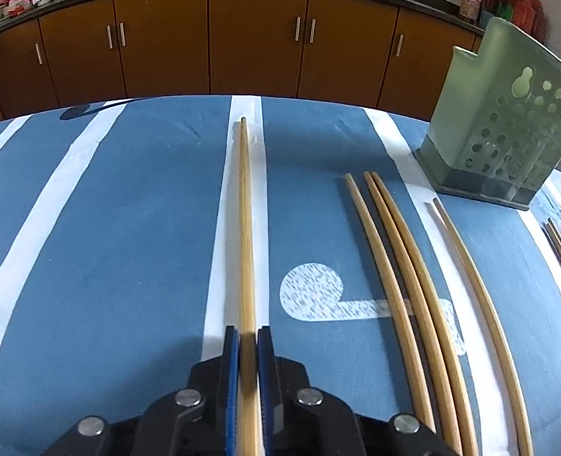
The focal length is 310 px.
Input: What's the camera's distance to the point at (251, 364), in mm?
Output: 112 mm
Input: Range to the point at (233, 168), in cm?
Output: 20.9 cm
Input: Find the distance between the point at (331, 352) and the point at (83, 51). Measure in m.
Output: 1.479 m
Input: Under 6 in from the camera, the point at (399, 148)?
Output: no
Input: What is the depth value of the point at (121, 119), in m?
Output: 0.249 m
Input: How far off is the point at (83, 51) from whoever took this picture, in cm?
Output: 100.1 cm
